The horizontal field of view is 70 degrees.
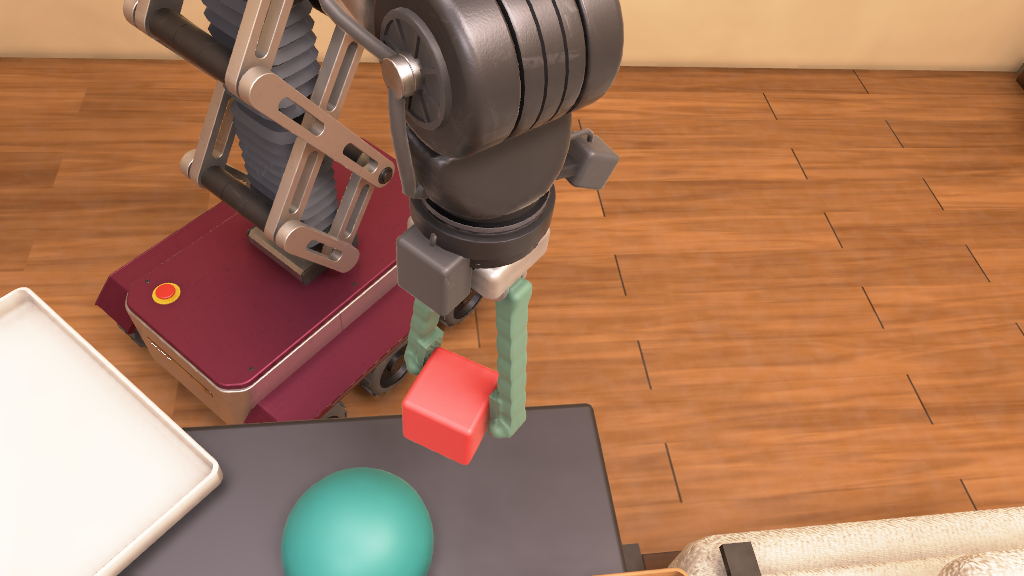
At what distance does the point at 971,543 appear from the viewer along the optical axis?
1.043m

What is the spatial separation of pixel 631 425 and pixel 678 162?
0.870 meters

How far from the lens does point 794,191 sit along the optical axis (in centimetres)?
208.4

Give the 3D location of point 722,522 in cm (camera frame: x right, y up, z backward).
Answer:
(41.8, -46.6, -146.5)

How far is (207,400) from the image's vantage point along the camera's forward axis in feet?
4.477

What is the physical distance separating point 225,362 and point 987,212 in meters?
2.071

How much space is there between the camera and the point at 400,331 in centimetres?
141.8

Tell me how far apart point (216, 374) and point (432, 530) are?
78.6 cm

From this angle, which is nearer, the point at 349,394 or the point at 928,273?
the point at 349,394

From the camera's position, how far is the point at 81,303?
161.4 centimetres

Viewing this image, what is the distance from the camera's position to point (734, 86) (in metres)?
2.358

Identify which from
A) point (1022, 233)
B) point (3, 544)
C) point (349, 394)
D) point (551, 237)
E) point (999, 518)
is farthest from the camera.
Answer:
point (1022, 233)

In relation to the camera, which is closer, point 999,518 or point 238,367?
point 999,518

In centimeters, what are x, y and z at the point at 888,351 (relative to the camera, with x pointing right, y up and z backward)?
(90.4, -15.2, -177.1)

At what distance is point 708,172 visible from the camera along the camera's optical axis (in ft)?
6.870

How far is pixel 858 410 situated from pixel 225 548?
147.3 cm

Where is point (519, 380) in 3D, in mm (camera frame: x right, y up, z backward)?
(4, -56, -443)

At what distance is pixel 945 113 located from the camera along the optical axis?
2391mm

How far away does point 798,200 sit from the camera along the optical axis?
2.063 metres

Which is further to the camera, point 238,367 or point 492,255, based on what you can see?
point 238,367

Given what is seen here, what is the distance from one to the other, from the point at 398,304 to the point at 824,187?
133.3 cm

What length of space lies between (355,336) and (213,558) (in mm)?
831

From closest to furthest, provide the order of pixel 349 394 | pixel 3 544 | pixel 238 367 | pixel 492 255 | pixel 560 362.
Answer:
pixel 492 255 → pixel 3 544 → pixel 238 367 → pixel 349 394 → pixel 560 362
